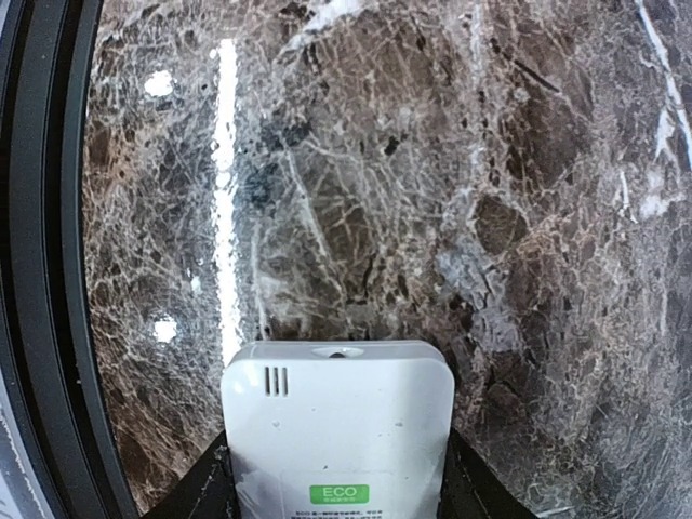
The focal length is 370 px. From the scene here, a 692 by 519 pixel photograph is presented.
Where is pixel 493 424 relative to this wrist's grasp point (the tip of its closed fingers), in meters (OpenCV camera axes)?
(0.051, 0.001, 0.012)

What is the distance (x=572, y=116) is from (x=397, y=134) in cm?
5.8

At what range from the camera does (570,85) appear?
93mm

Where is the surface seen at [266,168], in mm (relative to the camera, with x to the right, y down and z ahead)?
(-19, -25, 98)

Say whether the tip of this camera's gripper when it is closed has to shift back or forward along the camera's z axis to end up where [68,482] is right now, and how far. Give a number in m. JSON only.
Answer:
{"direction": "forward", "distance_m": 0.019}

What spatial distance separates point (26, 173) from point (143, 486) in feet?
0.407

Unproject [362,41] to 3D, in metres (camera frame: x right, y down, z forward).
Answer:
(0.008, -0.062, 0.093)

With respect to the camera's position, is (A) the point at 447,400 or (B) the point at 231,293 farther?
(B) the point at 231,293

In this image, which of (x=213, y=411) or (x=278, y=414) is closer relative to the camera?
(x=278, y=414)

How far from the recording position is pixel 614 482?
109mm

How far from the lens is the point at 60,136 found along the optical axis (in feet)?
0.318

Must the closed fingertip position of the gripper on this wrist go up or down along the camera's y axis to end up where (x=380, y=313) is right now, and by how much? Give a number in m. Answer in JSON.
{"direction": "up", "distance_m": 0.037}

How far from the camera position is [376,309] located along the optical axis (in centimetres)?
10.2

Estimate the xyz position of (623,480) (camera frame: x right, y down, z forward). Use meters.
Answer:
(0.127, 0.097, 0.109)

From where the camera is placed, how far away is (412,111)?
0.312 ft

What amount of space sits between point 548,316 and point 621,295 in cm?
3.1

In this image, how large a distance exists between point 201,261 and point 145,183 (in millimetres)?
30

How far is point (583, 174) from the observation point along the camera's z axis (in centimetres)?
9.6

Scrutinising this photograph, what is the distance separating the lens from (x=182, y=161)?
0.321 ft

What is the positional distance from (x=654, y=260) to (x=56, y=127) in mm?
214

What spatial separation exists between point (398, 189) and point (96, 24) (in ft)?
0.389

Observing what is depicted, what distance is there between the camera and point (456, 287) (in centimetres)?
10.0

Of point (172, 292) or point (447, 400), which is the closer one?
point (447, 400)

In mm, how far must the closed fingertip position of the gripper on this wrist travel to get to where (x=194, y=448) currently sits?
52

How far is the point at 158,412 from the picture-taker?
0.107m
